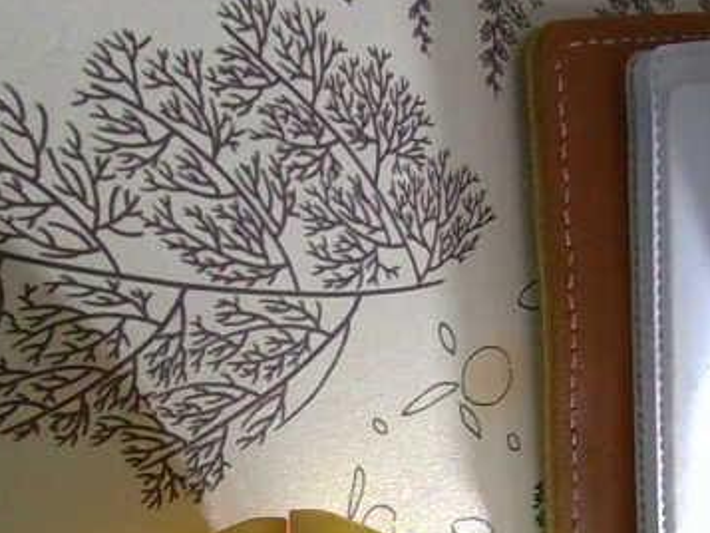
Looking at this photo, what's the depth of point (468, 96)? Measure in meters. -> about 0.105 meters
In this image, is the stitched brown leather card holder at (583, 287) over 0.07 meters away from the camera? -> yes
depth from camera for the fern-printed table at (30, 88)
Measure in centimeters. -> about 7.6 centimeters
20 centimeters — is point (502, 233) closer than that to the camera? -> yes
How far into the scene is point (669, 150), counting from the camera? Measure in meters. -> about 0.112 meters
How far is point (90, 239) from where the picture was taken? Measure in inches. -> about 3.2 inches
